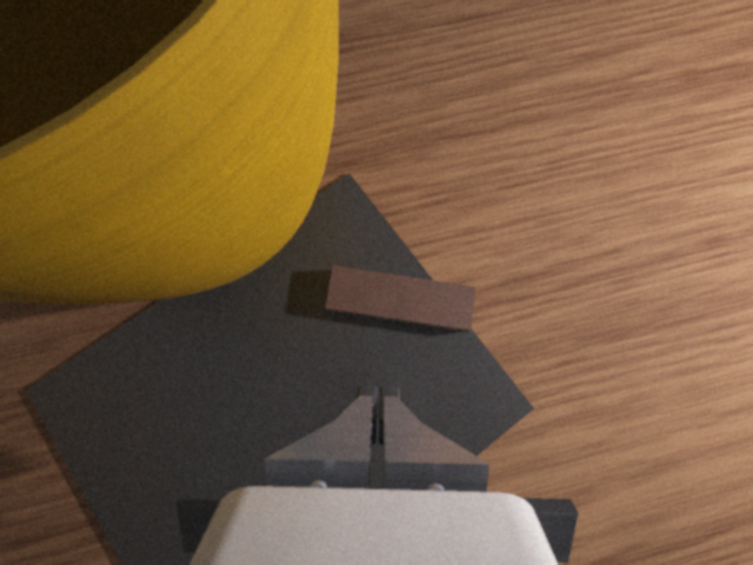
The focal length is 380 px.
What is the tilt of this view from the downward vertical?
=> around 12°
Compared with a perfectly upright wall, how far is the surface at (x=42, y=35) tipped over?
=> around 14°
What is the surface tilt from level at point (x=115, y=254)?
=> around 88°
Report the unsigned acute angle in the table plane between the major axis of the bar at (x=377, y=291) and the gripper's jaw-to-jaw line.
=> around 7°
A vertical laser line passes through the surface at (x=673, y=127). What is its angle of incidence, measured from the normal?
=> around 0°
